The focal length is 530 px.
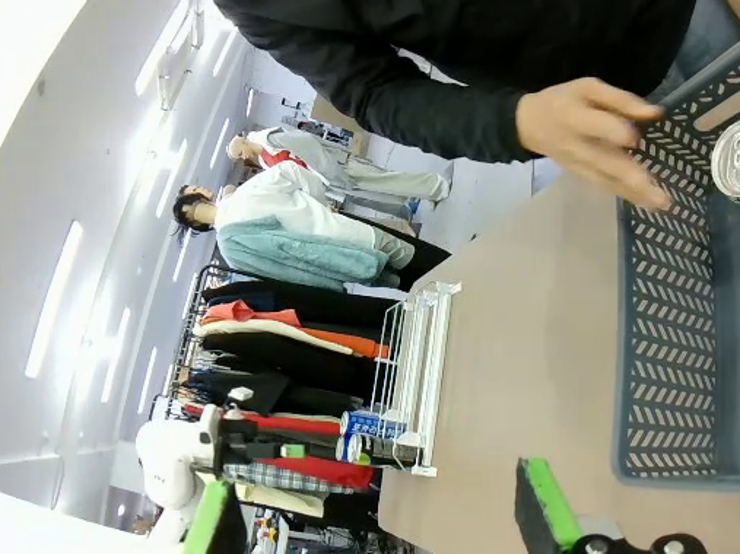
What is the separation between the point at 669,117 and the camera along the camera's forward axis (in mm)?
388

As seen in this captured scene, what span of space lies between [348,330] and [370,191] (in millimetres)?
1415

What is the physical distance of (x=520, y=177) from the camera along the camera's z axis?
2436mm

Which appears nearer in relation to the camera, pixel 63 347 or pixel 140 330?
pixel 63 347

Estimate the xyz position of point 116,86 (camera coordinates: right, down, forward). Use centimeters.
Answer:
(-177.3, -133.6, 323.6)

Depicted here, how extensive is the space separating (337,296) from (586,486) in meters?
1.650

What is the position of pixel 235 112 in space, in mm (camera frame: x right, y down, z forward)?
(-1482, -1811, 5517)

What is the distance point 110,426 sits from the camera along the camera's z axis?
415.6 cm

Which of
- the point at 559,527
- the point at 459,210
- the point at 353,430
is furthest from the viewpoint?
the point at 459,210

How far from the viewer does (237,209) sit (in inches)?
77.18

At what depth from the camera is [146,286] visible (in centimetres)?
458.1

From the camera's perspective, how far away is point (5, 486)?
2591 millimetres

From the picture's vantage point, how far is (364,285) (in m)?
2.206

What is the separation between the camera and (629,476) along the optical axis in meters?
0.332

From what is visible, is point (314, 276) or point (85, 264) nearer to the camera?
point (314, 276)

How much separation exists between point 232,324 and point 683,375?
163.8 centimetres

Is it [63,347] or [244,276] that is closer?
[244,276]

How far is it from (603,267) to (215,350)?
1.509 m

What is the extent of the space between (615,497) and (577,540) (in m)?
0.481

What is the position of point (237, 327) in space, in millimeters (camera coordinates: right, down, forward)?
(-471, 176, 1827)

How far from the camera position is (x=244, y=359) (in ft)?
6.186

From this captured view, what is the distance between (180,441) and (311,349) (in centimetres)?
101.6

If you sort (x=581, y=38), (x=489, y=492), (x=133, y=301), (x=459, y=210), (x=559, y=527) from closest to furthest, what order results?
(x=559, y=527)
(x=581, y=38)
(x=489, y=492)
(x=459, y=210)
(x=133, y=301)
